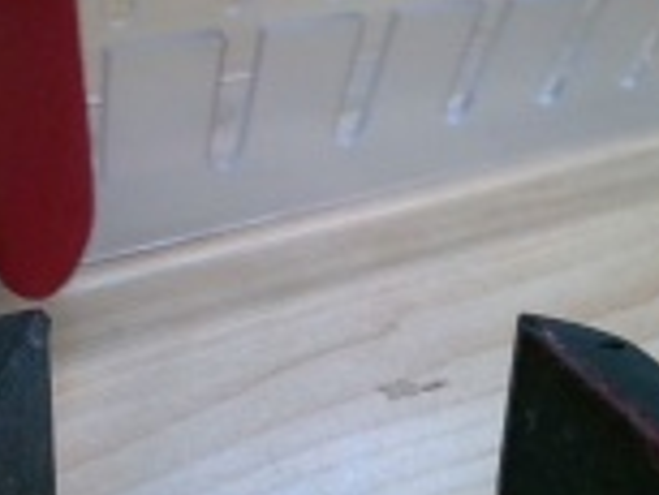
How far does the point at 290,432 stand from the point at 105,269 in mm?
65

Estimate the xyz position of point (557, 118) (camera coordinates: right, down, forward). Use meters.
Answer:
(0.071, -0.040, 0.315)

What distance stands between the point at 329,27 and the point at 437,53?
4.1cm

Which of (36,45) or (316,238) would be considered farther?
(316,238)

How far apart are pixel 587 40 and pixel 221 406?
158 mm

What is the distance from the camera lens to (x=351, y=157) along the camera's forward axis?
0.866ft

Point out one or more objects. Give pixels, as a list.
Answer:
- clear rack [398,92]

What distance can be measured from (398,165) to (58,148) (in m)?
0.13

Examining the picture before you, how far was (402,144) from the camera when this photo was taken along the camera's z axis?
27.4cm

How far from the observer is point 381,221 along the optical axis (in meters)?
0.28

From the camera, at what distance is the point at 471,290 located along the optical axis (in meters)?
0.27

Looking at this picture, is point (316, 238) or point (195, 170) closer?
point (195, 170)

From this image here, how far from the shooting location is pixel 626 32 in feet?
0.98

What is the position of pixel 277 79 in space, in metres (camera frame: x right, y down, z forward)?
(-0.013, -0.039, 0.225)

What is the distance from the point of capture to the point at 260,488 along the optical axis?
204mm

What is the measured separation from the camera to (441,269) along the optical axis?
0.899ft

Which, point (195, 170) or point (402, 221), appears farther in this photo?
point (402, 221)

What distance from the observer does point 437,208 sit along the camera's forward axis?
0.29m
